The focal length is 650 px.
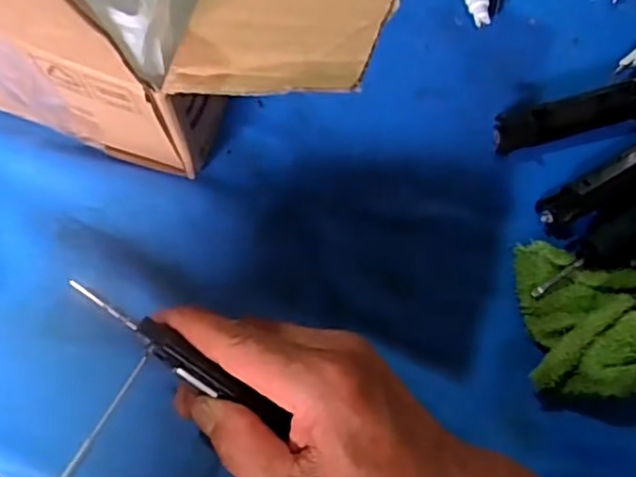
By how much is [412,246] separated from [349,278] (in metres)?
0.038

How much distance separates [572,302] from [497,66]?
140 mm

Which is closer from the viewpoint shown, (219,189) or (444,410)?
(444,410)

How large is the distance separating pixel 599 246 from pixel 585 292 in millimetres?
25

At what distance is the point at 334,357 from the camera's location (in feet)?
0.824

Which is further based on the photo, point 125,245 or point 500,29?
point 500,29

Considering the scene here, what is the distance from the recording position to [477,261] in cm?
34.2

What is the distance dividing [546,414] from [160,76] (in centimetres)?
24.2

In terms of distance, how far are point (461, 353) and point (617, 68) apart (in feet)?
0.602

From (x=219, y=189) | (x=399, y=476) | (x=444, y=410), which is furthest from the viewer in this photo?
(x=219, y=189)

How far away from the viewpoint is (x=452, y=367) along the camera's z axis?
0.325m

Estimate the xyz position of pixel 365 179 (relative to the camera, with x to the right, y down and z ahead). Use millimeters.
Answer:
(26, -31, 357)

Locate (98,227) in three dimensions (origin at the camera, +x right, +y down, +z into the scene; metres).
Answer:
(-0.112, -0.004, 0.338)

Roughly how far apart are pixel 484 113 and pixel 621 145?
0.076 m

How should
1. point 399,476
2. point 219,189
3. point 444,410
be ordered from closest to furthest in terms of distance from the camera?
point 399,476
point 444,410
point 219,189

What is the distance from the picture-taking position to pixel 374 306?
33.7 cm

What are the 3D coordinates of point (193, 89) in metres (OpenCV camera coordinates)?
(-0.046, -0.055, 0.250)

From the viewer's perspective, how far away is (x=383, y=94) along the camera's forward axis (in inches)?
14.40

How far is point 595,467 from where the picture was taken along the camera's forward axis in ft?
1.038

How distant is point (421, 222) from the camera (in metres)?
0.350

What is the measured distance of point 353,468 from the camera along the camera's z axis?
0.240 m

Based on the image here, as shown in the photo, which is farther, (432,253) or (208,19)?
(432,253)

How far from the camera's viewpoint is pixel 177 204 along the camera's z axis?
34.6cm
